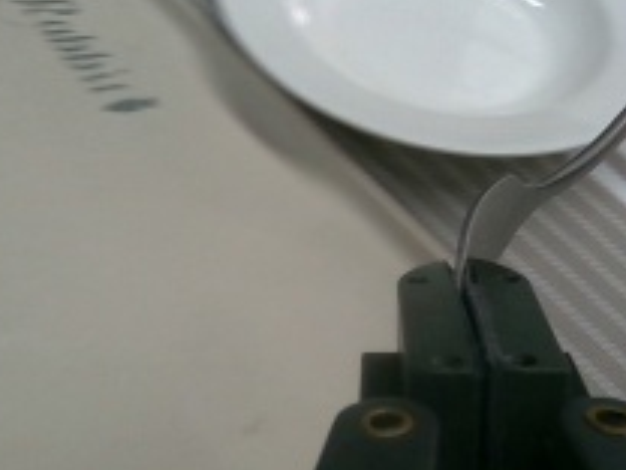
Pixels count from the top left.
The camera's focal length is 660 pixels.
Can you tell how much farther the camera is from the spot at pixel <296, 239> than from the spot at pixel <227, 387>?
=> 1.4 inches.
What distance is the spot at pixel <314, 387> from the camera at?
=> 8.4 inches.
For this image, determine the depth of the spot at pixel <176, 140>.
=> 10.8 inches.
